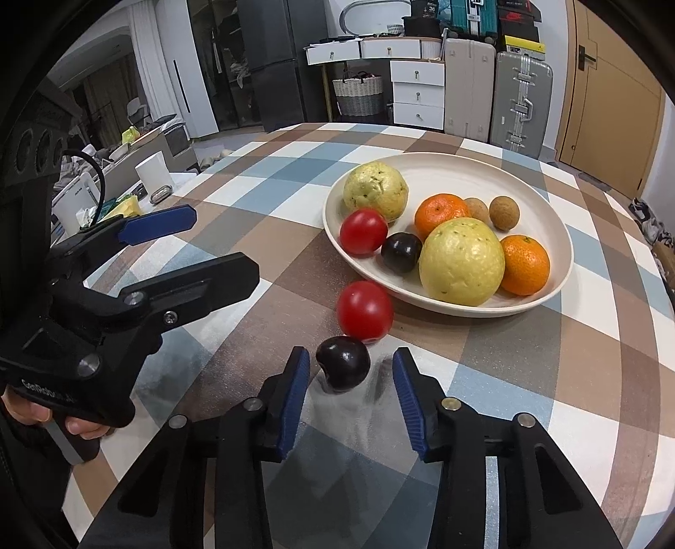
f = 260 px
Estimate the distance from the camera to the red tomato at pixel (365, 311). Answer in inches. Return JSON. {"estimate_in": 4.8}
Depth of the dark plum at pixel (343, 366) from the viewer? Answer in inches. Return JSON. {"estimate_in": 4.5}
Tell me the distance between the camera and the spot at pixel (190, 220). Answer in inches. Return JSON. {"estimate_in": 6.2}
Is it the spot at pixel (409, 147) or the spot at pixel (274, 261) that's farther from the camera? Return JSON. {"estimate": "spot at pixel (409, 147)"}
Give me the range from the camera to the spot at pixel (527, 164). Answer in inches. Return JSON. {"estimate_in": 11.0}
